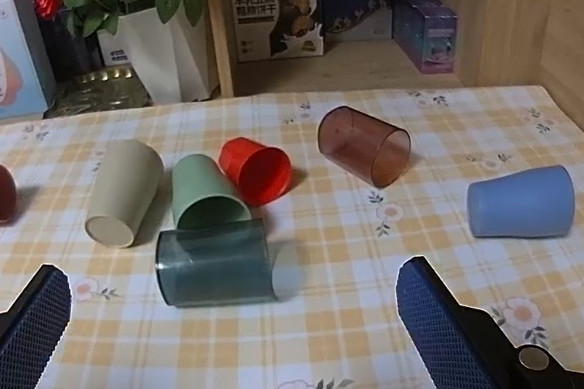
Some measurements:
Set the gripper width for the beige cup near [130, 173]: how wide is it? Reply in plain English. Best guess: 6cm.
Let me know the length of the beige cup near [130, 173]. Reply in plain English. Estimated 12cm.
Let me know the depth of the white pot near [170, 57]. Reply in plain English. Somewhere near 67cm.
